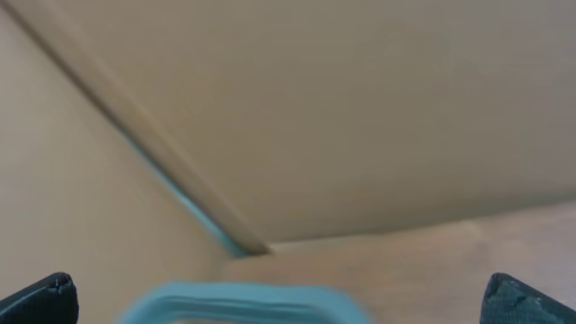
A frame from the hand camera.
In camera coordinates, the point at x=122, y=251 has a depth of 0.67 meters.
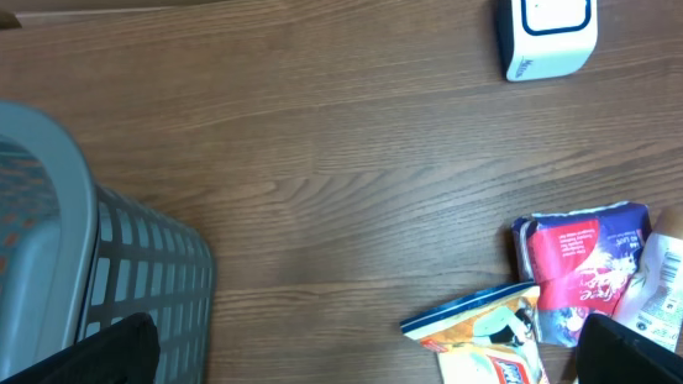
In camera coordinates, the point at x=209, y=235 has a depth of 0.49 meters.
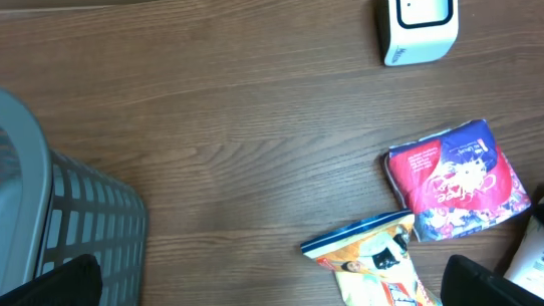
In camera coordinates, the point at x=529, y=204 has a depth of 0.39 meters.
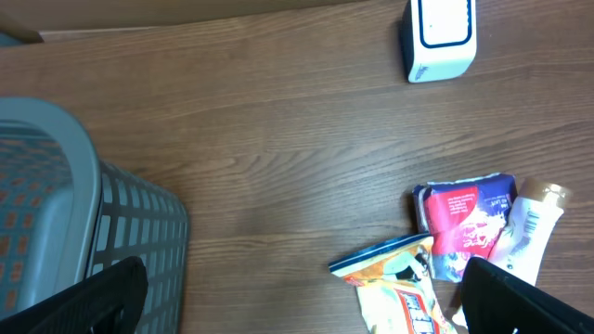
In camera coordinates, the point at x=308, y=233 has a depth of 0.46 meters.
